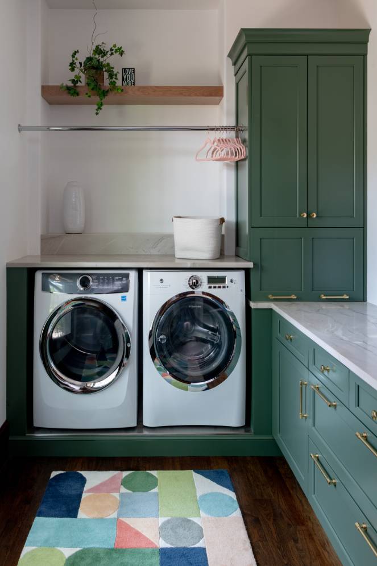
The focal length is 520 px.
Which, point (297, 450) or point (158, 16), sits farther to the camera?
point (158, 16)

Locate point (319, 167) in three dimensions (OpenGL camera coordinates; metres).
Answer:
(0.70, 0.62, -2.82)

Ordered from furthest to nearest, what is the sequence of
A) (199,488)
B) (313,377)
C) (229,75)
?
(229,75), (199,488), (313,377)

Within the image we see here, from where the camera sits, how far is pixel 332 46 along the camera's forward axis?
9.07ft

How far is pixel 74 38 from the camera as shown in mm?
3541

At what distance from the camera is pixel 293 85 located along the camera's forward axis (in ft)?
9.18

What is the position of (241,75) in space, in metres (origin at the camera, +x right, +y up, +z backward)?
(0.31, 1.20, -3.03)

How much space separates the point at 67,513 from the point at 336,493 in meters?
1.19

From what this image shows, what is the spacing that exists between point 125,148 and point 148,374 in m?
1.61

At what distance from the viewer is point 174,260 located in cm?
296

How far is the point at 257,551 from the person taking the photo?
6.72 feet

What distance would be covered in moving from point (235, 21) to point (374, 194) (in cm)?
146

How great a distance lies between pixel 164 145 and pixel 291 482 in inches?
89.4

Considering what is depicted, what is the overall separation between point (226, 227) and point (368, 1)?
1.47m

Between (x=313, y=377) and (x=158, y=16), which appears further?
(x=158, y=16)

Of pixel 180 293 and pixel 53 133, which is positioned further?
pixel 53 133

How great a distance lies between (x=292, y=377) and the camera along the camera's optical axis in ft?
8.01

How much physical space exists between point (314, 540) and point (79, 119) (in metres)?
2.88

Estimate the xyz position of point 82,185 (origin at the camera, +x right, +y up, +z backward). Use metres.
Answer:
(-0.73, 0.67, -3.60)

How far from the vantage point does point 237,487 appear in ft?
8.35

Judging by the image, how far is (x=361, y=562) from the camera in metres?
1.53

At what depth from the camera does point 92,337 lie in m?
2.86

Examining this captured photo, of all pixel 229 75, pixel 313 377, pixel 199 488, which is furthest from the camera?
pixel 229 75
